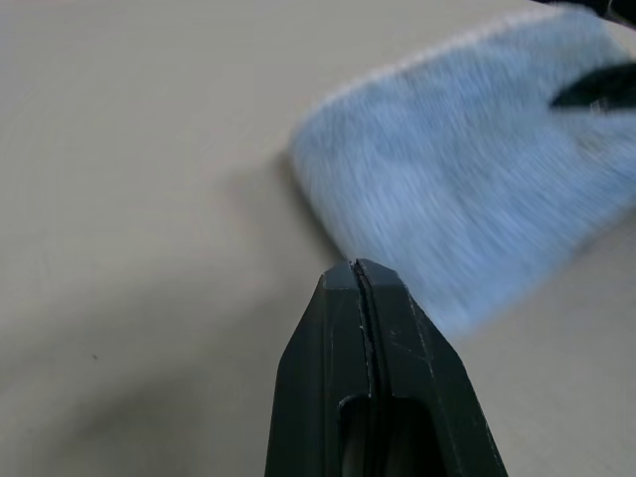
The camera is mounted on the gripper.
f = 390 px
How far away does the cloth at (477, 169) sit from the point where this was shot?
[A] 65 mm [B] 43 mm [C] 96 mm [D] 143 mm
[D]
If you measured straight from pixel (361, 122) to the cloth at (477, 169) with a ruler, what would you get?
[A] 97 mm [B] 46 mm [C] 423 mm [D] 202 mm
[B]
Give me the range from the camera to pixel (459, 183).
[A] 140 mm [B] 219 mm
[A]
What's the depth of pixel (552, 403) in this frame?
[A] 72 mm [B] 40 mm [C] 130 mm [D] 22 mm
[C]
